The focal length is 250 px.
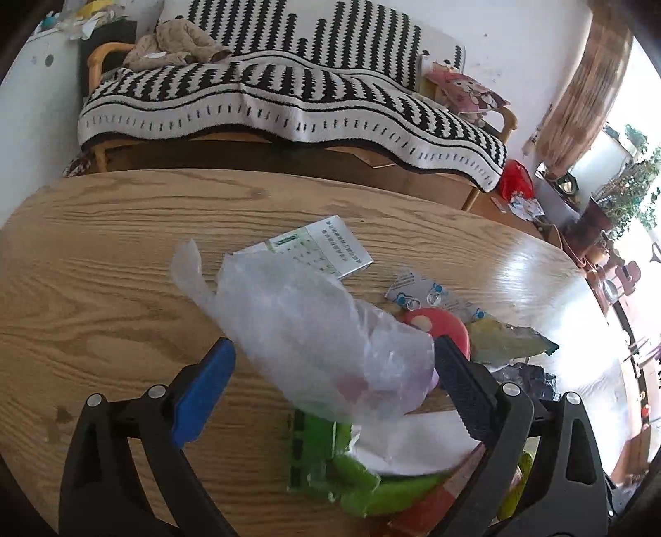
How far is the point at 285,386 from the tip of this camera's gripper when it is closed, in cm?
4.1

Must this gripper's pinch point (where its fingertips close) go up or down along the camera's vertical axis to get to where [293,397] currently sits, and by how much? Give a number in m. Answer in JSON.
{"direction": "down", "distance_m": 0.021}

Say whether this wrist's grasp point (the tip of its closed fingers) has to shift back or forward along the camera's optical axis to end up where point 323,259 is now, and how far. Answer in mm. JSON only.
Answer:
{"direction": "forward", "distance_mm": 65}

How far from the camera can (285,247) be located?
0.191 m

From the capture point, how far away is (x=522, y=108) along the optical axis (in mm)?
1251

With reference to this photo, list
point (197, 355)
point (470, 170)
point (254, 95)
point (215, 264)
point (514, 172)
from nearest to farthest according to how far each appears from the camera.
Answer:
point (197, 355), point (215, 264), point (254, 95), point (470, 170), point (514, 172)

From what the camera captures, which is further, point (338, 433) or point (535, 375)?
point (535, 375)

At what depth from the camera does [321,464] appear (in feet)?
0.295

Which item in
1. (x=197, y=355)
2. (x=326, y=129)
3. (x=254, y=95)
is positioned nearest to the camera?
(x=197, y=355)

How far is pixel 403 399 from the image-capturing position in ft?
0.311

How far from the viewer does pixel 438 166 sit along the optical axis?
79.7cm

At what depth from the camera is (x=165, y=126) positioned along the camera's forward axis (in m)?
0.532

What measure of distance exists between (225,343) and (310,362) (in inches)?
1.52

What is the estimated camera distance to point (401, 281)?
19.0 centimetres

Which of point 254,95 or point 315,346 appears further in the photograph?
point 254,95

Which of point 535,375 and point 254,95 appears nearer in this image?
point 535,375

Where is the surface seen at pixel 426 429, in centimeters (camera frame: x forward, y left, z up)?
(11.4, -5.3, -9.0)

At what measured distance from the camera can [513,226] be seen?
57.01 inches

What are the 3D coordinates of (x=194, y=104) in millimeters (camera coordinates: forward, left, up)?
(516, 378, 448)

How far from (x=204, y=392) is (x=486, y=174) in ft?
3.618

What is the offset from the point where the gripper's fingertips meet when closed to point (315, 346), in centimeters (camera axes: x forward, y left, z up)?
(-3.4, 0.6, 0.4)

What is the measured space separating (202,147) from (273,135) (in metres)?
0.230

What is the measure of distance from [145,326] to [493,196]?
216.5 cm

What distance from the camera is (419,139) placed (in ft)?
2.309

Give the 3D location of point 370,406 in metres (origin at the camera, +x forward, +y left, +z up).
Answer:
(0.094, -0.016, -0.058)

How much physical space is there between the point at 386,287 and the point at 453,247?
0.124m

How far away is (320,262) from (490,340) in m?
0.144
